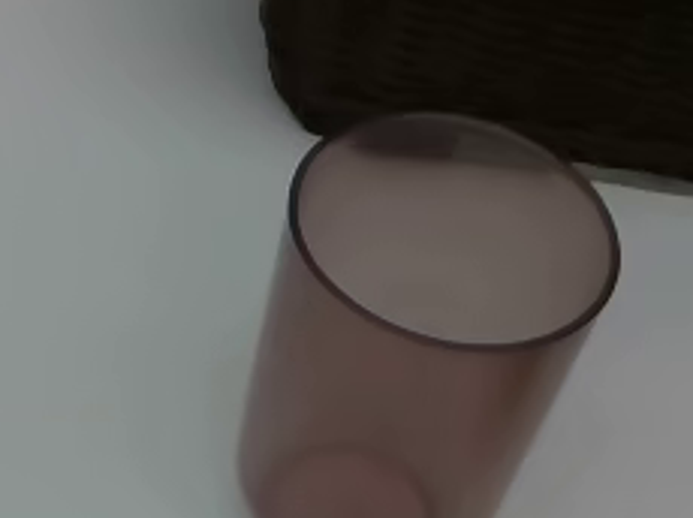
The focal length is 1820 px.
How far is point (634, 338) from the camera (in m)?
0.494
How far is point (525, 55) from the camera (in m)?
0.488
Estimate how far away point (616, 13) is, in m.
0.470
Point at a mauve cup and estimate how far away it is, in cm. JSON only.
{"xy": [447, 272], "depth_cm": 40.5}
